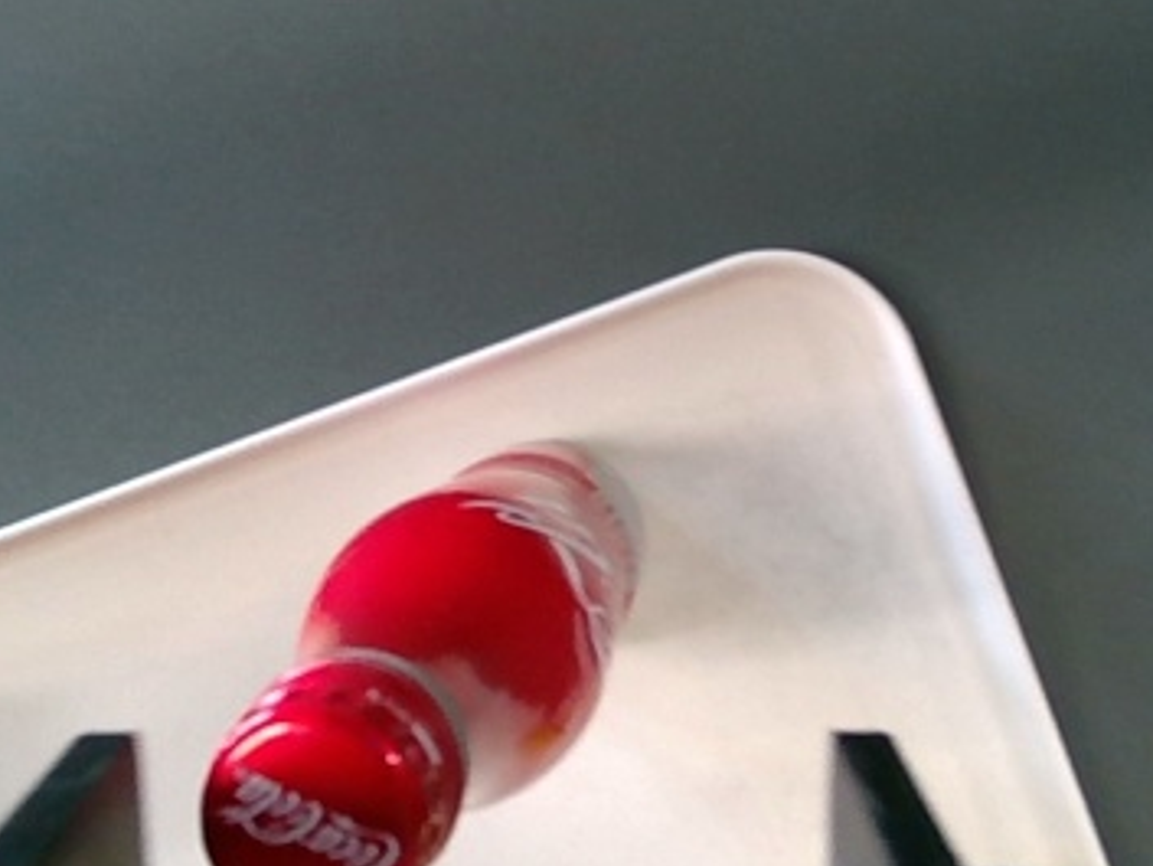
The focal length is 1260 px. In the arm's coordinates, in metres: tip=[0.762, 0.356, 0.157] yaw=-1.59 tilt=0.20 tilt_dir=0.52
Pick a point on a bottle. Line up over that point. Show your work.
Bottle: pixel (442, 674)
Going straight down, the gripper lands at: (472, 764)
Offset right in the image ≈ -0.006 m
Offset up in the image ≈ 0.009 m
Image right, in the arm's axes = (cos(yaw), sin(yaw)) = (cos(-1.59), sin(-1.59)) = (-0.019, -1.000)
Image up, in the arm's axes = (-sin(yaw), cos(yaw)) = (1.000, -0.019)
Move = offset right · image right + offset up · image up = -0.006 · (-0.019, -1.000) + 0.009 · (1.000, -0.019) = (0.009, 0.006) m
Goal = tip + move = (0.762, 0.356) + (0.009, 0.006) = (0.771, 0.362) m
Length of the move = √(0.009² + 0.006²) = 0.011 m
Already lined up (within 0.02 m)? 0.011 < 0.02, so yes
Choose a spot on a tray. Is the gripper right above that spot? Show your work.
Tray: pixel (798, 531)
Going straight down, the gripper lands at: (472, 764)
Offset right in the image ≈ 0.053 m
Offset up in the image ≈ 0.009 m
Image right, in the arm's axes = (cos(yaw), sin(yaw)) = (cos(-1.59), sin(-1.59)) = (-0.019, -1.000)
Image up, in the arm's axes = (-sin(yaw), cos(yaw)) = (1.000, -0.019)
Move = offset right · image right + offset up · image up = 0.053 · (-0.019, -1.000) + 0.009 · (1.000, -0.019) = (0.008, -0.053) m
Goal = tip + move = (0.762, 0.356) + (0.008, -0.053) = (0.770, 0.303) m
Length of the move = √(0.008² + (-0.053)²) = 0.054 m
Lined up (within 0.02 m)? 0.054 ≥ 0.02, so no
